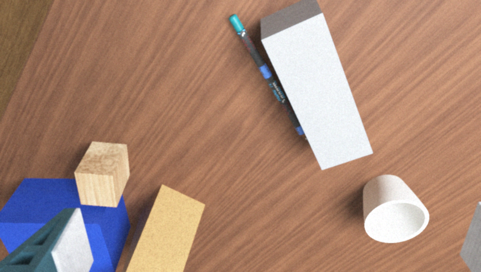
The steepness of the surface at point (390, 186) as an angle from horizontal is 79 degrees.
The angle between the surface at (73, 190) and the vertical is 0 degrees.
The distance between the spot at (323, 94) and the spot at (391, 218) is 18.5 centimetres.
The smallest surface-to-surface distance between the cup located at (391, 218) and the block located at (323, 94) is 6.1 centimetres.
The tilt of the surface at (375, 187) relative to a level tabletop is 78 degrees.
